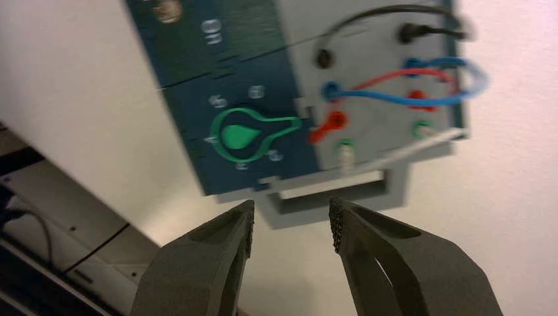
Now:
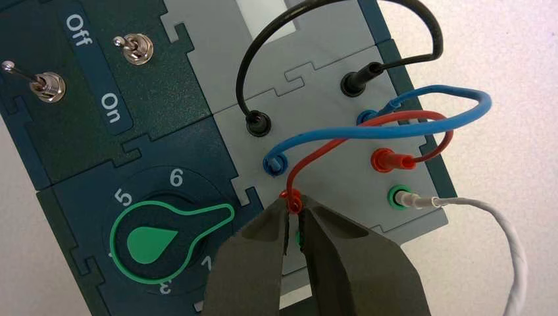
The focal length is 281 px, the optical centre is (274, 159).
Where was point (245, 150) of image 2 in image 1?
[309, 78]
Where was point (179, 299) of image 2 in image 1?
[249, 174]
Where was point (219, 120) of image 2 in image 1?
[294, 51]
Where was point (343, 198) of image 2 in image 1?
[377, 124]
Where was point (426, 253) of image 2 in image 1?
[436, 173]
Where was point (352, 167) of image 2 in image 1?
[389, 102]
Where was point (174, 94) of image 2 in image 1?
[261, 26]
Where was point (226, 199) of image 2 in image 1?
[290, 112]
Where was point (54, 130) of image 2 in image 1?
[171, 45]
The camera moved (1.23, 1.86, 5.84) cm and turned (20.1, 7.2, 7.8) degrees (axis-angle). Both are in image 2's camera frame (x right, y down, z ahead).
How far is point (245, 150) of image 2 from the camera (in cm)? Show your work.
In image 1: (309, 78)
Lens distortion: small
Without the rotation = (309, 78) rotated by (-20.1, -7.2, -7.8) degrees = (268, 177)
Shift in y = 177 - 150 = 27 px
Pixels from centre = 177 - 159 = 18 px
Depth = (focal length * move down - pixels from centre * move ahead) / shift = (281 * 1.86 - 18 * 5.84) / 27 = (522.66 - 105.12) / 27 = 417.54 / 27 = 15.5 cm
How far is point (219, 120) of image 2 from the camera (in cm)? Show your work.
In image 1: (294, 51)
Lens distortion: small
Without the rotation = (294, 51) rotated by (-20.1, -7.2, -7.8) degrees = (251, 155)
Shift in y = 155 - 120 = 35 px
Pixels from centre = 155 - 159 = -4 px
Depth = (focal length * move down - pixels from centre * move ahead) / shift = (281 * 1.86 - (-4) * 5.84) / 35 = (522.66 - (-23.36)) / 35 = 546.02 / 35 = 15.6 cm
